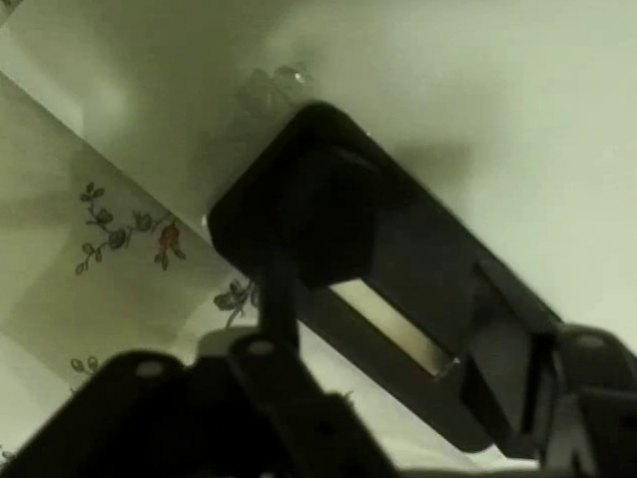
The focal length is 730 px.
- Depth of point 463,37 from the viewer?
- 10.2 inches.
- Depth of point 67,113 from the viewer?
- 9.2 inches.
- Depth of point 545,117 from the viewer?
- 10.8 inches.
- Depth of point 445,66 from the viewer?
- 10.2 inches.
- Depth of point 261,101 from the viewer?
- 9.8 inches.
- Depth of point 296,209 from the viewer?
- 9.5 inches.
